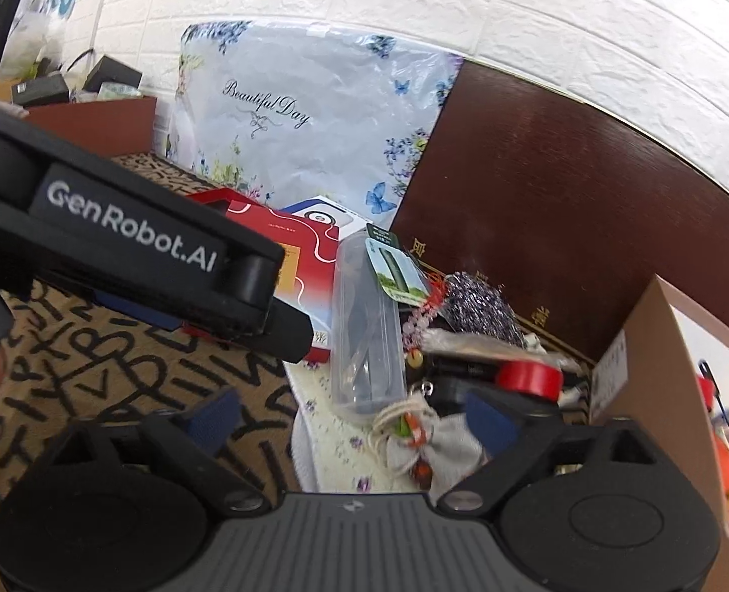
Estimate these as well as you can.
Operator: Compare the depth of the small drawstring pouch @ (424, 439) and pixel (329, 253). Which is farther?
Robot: Pixel (329, 253)
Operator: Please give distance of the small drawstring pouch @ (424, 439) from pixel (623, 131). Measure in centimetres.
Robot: Roughly 31.4 cm
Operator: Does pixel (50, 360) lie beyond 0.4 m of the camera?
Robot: No
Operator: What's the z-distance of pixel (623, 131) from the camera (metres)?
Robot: Roughly 0.256 m
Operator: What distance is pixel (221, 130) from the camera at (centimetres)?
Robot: Roughly 49.7 cm
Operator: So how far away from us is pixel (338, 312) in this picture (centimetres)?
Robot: Roughly 25.1 cm
